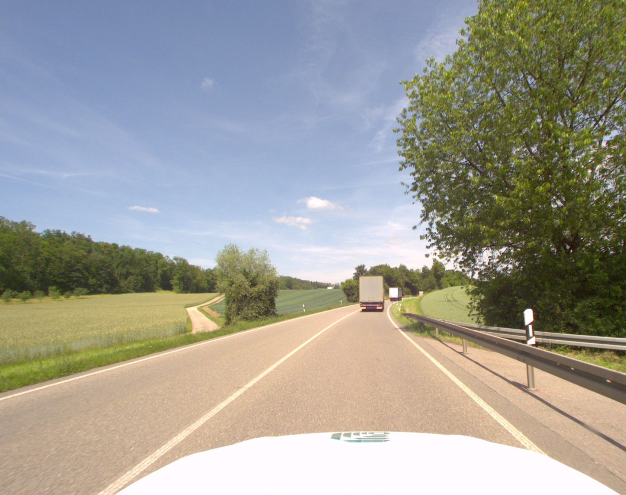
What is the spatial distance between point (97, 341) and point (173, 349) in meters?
17.6

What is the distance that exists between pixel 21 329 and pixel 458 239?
4394 centimetres

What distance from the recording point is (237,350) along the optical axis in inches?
431

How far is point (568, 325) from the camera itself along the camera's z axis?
10795 mm

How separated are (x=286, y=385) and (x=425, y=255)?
10393 millimetres

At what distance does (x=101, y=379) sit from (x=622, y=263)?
1348 cm

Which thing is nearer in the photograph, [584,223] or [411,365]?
[411,365]

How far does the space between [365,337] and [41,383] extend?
9.60 meters

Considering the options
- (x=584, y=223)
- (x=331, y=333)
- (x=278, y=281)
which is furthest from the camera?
(x=278, y=281)

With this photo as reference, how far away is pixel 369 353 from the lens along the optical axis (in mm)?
9432

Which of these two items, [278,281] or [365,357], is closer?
[365,357]

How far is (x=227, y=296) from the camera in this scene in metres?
39.9

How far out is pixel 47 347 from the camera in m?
23.0

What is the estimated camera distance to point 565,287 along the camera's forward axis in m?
10.7

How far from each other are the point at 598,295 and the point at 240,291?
32243 millimetres

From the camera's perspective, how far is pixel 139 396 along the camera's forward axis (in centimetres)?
595

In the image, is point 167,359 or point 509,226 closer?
point 167,359

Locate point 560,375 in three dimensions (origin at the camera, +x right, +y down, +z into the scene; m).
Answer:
(3.19, 1.62, 4.15)

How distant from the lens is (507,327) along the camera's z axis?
1299cm

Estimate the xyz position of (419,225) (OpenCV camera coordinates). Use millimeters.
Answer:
(4641, -915, 15462)

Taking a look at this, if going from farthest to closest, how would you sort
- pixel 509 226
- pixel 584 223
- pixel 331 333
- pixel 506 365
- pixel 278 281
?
pixel 278 281 → pixel 331 333 → pixel 509 226 → pixel 584 223 → pixel 506 365

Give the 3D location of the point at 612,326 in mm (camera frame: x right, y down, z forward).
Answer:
(8906, 2280, 9586)

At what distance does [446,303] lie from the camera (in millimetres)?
72891
